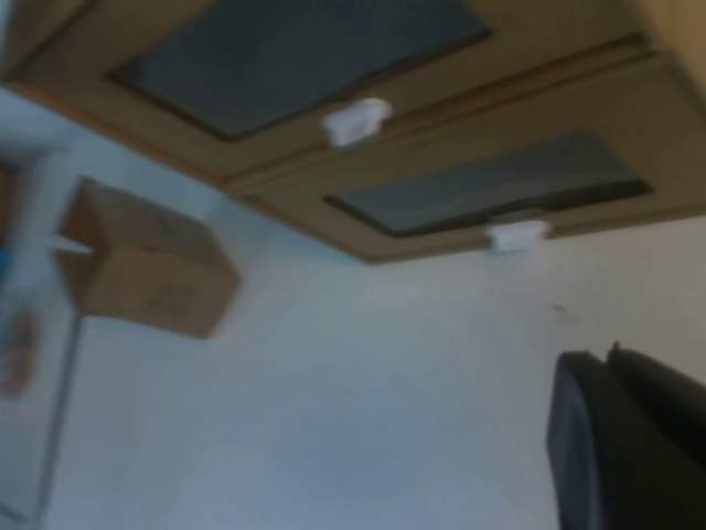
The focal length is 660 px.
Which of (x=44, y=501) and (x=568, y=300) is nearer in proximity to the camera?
(x=568, y=300)

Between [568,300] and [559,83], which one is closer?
[559,83]

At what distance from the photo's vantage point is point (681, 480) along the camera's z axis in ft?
0.243

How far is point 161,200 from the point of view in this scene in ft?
2.727

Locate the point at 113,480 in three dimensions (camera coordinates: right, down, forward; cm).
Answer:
(-23.8, 21.4, 69.1)

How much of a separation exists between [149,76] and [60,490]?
61.1cm

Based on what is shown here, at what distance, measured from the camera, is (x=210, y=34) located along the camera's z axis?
27.4 cm

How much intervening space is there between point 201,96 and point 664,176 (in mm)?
224

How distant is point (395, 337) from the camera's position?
0.486 meters

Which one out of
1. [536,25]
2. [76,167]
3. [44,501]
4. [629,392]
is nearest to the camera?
[629,392]

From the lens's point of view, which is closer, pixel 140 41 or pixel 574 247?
pixel 140 41

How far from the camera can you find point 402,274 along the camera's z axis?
1.644ft

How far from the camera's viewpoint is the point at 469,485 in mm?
406

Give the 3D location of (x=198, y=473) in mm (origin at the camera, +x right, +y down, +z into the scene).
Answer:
(-130, 178, 595)

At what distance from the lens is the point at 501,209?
1.285 feet

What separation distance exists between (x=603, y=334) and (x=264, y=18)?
251mm

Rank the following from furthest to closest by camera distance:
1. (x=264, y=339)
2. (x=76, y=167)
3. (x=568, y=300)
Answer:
(x=76, y=167), (x=264, y=339), (x=568, y=300)

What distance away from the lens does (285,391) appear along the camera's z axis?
550 millimetres

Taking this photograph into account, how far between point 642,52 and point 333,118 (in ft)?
0.458

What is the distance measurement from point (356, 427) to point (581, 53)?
1.036 feet

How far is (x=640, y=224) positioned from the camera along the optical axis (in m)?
0.377

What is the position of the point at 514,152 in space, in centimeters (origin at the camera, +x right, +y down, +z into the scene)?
(8.1, -5.7, 31.8)

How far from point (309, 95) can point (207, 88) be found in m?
0.049
